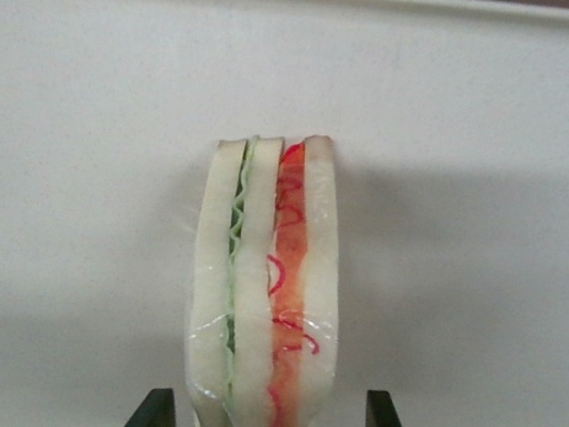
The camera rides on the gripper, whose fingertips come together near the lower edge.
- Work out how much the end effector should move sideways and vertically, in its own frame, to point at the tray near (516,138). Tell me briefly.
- You'd move 10 cm to the right and 9 cm up.
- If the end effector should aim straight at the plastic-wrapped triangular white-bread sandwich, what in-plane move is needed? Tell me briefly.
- Adjust 0 cm to the left and 3 cm up.
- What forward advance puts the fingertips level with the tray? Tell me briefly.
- 5 cm forward.
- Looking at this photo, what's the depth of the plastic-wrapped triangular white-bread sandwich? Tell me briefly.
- About 13 cm.
